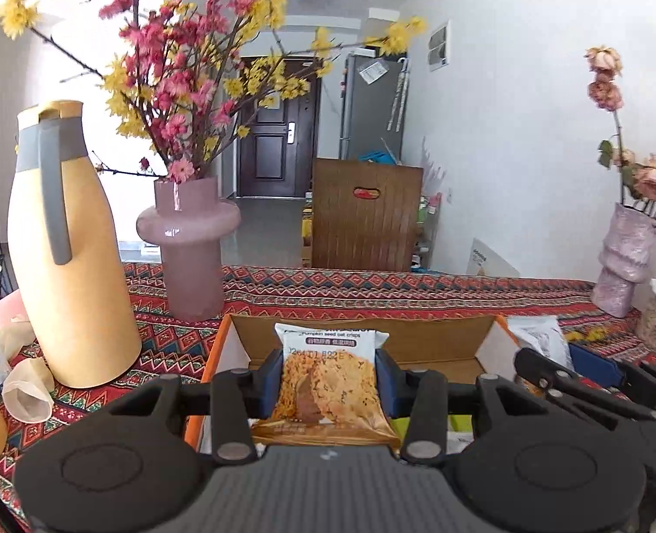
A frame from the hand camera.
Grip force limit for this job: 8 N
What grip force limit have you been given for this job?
8 N
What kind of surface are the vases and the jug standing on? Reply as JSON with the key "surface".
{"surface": "a table covered with a red patterned cloth"}
What's the z-distance of the patterned cloth at x=377, y=291 from the camera? No need to be exact. Use a full sentence.
The patterned cloth at x=377, y=291 appears at a camera distance of 566 millimetres.
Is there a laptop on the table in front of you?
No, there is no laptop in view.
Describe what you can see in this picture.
Black gripper jaws are around a snack packet at an open box on a cloth-covered table, with a yellow jug, vases of flowers and a dark door in the background.
